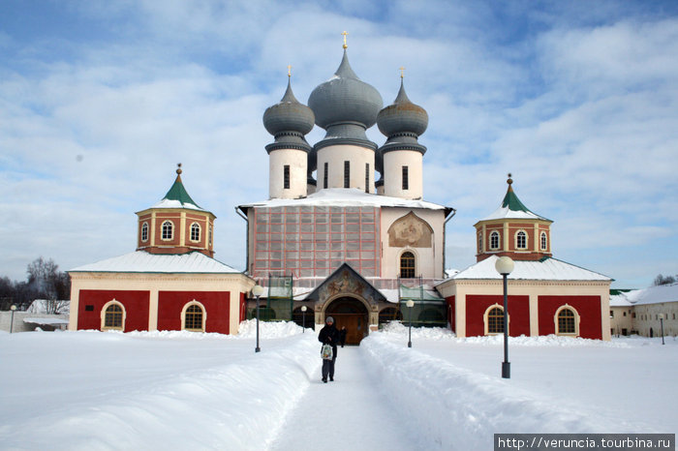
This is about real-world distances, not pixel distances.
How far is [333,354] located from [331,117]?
32518 millimetres

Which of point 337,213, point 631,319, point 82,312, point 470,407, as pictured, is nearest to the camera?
point 470,407

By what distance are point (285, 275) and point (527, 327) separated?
48.8 ft

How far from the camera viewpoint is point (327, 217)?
38125 millimetres

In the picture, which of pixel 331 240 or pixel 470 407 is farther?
pixel 331 240

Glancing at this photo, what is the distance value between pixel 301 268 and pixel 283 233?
2572 millimetres

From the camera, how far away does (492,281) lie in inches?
1318

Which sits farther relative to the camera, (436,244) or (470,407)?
(436,244)

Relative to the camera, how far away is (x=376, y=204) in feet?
126

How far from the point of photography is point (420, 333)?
3369 cm

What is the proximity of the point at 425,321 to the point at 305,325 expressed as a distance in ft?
23.8

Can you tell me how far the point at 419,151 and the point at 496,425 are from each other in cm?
3892

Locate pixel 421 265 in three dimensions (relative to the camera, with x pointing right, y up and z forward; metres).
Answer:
(5.46, -2.65, 38.94)

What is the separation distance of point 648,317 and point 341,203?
39198 mm

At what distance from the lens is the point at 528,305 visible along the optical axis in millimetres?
33750

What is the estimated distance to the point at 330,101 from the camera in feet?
146

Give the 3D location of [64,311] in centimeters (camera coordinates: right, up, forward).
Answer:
(-3396, -1060, 7306)

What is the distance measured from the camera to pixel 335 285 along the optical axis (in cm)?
3438

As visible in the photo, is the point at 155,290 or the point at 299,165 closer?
the point at 155,290

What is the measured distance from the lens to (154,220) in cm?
3553

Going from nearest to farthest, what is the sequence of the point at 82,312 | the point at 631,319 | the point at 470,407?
the point at 470,407, the point at 82,312, the point at 631,319

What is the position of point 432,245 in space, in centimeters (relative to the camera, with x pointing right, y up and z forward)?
(620, -132, 3919)

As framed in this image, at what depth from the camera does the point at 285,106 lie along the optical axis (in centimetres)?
4191
